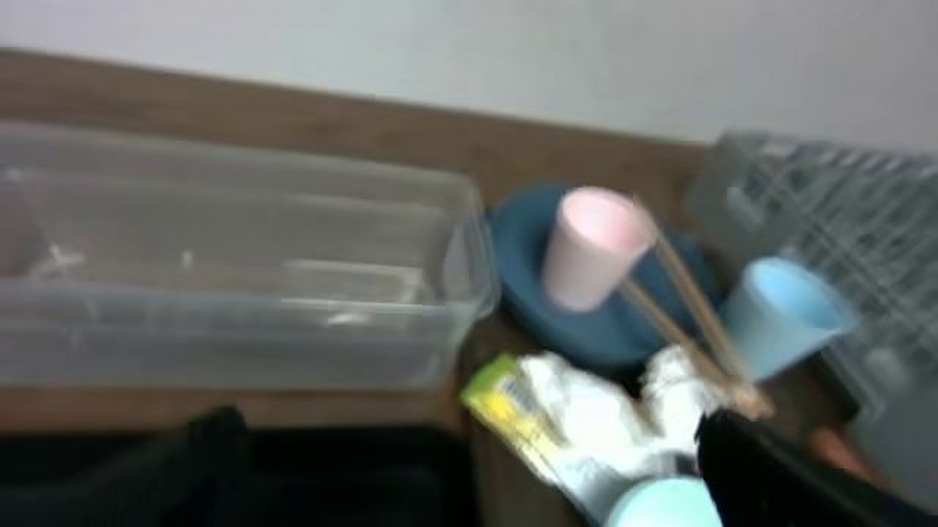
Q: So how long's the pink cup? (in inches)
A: ~4 inches.
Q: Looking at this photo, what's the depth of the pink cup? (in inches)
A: ~14 inches.
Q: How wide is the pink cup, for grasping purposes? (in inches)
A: ~3 inches.
